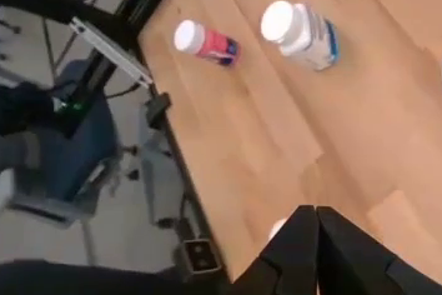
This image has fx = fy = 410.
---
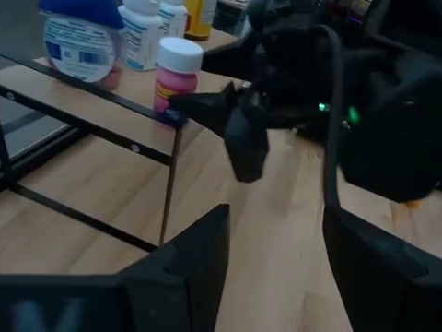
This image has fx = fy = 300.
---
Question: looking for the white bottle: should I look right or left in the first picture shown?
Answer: right

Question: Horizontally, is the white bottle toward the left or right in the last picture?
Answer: left

